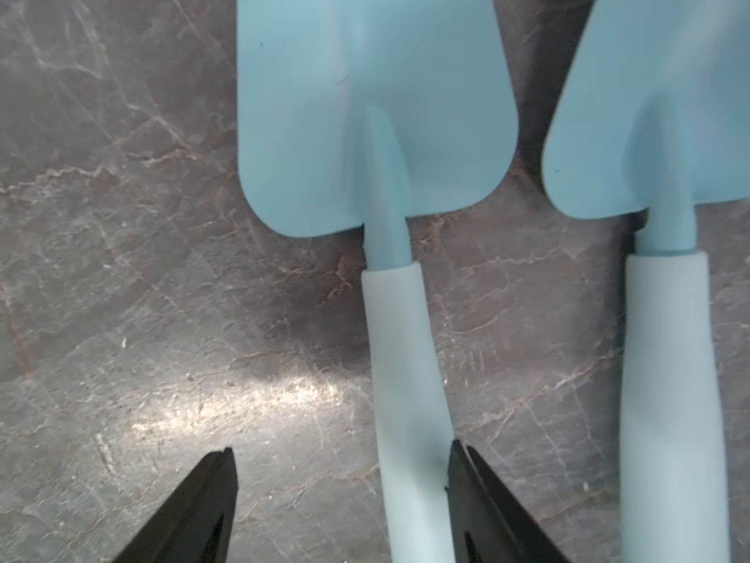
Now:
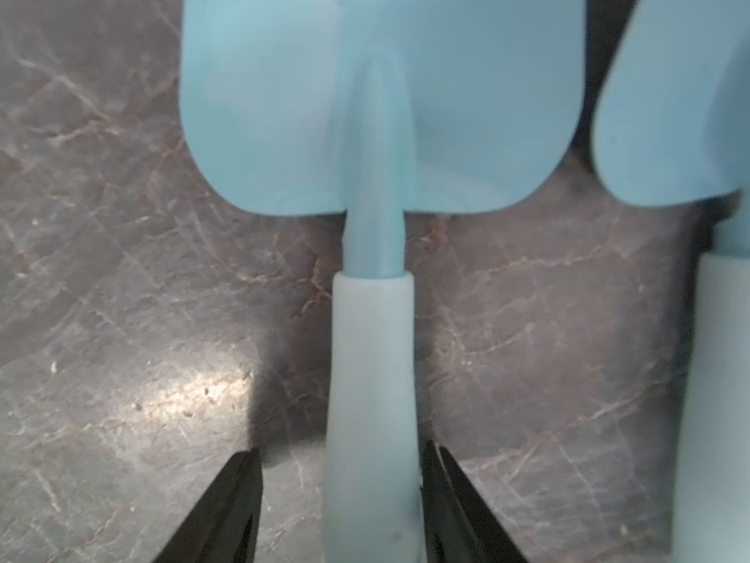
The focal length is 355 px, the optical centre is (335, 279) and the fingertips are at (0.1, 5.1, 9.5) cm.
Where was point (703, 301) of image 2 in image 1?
[631, 290]
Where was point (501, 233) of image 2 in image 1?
[480, 238]
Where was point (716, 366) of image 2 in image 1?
[640, 338]
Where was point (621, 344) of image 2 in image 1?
[574, 326]
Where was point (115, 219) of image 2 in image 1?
[187, 223]
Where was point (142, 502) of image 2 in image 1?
[186, 463]
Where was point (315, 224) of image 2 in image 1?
[340, 235]
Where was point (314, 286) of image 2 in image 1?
[339, 277]
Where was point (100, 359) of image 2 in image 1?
[163, 336]
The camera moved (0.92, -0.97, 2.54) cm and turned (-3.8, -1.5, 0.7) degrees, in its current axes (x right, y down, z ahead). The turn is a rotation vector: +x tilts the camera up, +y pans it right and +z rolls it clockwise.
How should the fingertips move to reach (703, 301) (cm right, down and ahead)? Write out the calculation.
Same point in image 1: (631, 290)
Lens distortion: small
With the camera's turn undone = (631, 290) rotated by (3.8, 1.5, -0.7) degrees = (647, 263)
Parallax in x = 647 - 703 = -56 px
Pixels from centre = 647 - 335 = 312 px
Depth = (focal length × move right - pixels from centre × move ahead) / parallax = (355 × 0.92 - 312 × 2.54) / (-56) = (326.6 - 792.48) / (-56) = -465.88 / (-56) = 8.3 cm
Right of the camera = (x - centre x) × depth / focal length = (703 - 335) × 8.3 / 355 = 8.6 cm
Down from the camera = (y - centre y) × depth / focal length = (301 - 279) × 8.3 / 355 = 0.5 cm
From the fingertips = (right, down, depth) - fingertips = (8.6, 0.5, 8.3) - (0.1, 5.1, 9.5) = (8.5, -4.6, -1.2) cm
Between the fingers? no
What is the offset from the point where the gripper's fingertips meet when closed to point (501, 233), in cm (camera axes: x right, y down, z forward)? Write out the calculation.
Same point in image 1: (480, 238)
Lens distortion: small
With the camera's turn undone = (480, 238) rotated by (3.8, 1.5, -0.7) degrees = (492, 211)
Parallax in y = 211 - 233 = -22 px
Pixels from centre = 211 - 279 = -68 px
Depth = (focal length × move down - pixels from centre × move ahead) / parallax = (355 × (-0.97) - (-68) × 2.54) / (-22) = (-344.35 - (-172.72)) / (-22) = -171.63 / (-22) = 7.8 cm
Right of the camera = (x - centre x) × depth / focal length = (501 - 335) × 7.8 / 355 = 3.6 cm
Down from the camera = (y - centre y) × depth / focal length = (233 - 279) × 7.8 / 355 = -1.0 cm
From the fingertips = (right, down, depth) - fingertips = (3.6, -1.0, 7.8) - (0.1, 5.1, 9.5) = (3.5, -6.1, -1.7) cm
Between the fingers? no
